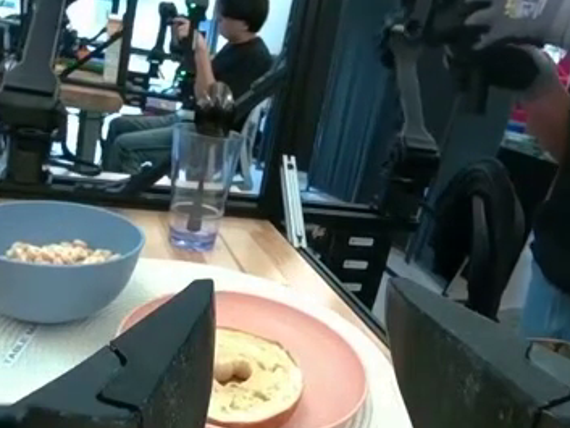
Operator: What is the distance between the camera and pixel (x=280, y=369)? A rough figure will do.
Robot: 38 cm.
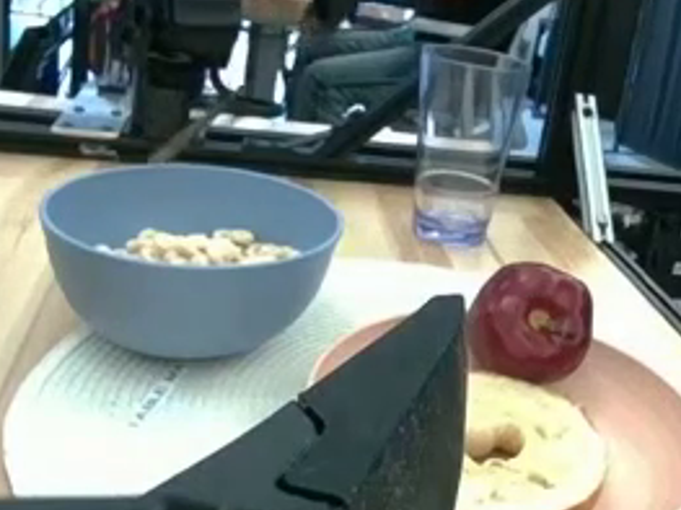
Operator: What is the distance between the camera and pixel (x=358, y=477)? A rough figure will do.
Robot: 6 cm.
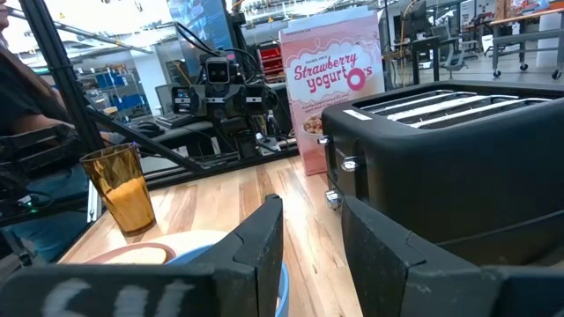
Operator: What is the distance between the camera and pixel (x=97, y=278)? A rough figure will do.
Robot: 3 cm.
